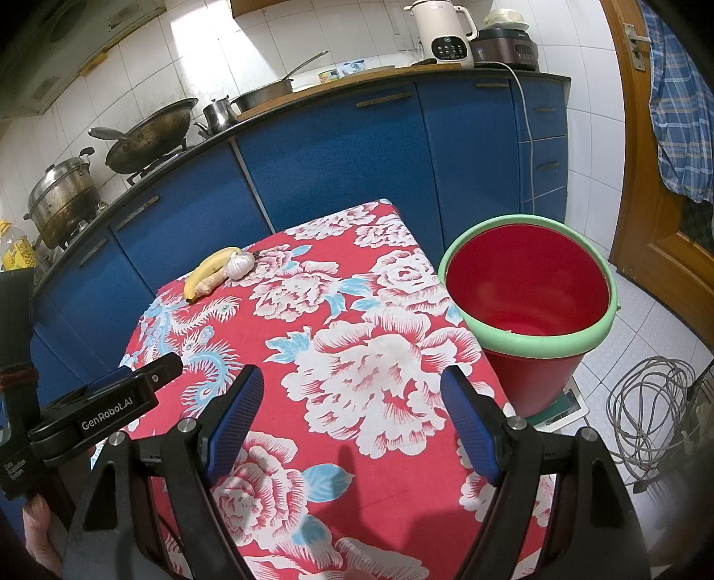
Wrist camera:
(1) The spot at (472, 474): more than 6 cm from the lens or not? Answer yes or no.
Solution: Yes.
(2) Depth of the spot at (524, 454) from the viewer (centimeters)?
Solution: Approximately 5.8 cm.
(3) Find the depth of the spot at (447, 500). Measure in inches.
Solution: It's 5.3 in away.
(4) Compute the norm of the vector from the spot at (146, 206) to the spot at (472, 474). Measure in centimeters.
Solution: Just about 72.8 cm.
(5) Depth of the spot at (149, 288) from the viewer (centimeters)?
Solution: The camera is 59.0 cm from the spot at (149, 288).
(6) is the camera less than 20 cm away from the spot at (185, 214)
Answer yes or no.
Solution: No.
